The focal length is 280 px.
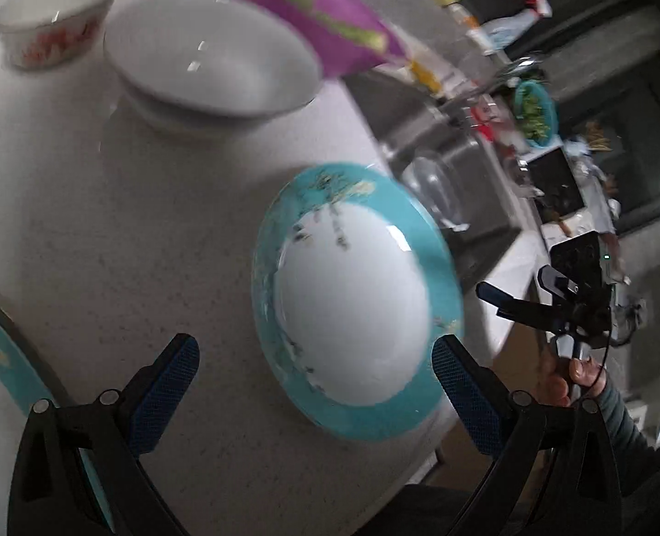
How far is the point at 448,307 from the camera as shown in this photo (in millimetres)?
301

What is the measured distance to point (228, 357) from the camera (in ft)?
0.621

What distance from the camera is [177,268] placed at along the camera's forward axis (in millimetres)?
184

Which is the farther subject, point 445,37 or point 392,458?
point 445,37

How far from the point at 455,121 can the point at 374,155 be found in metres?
0.630

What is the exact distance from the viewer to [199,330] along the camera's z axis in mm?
183

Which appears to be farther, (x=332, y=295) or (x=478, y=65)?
(x=478, y=65)

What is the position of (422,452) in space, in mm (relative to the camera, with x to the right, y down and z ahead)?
(117, 231, 289)

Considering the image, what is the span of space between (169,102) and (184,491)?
26.9 cm

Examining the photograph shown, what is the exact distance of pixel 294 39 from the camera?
0.814 ft

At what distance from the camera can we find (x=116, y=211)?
0.162 metres

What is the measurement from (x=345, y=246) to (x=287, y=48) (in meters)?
0.237

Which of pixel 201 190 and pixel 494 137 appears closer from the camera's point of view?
pixel 201 190

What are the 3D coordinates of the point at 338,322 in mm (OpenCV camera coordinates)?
(8, 47, 245)

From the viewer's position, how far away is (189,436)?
0.155 meters

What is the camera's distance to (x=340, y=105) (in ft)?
1.163

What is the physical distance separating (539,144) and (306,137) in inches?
48.19
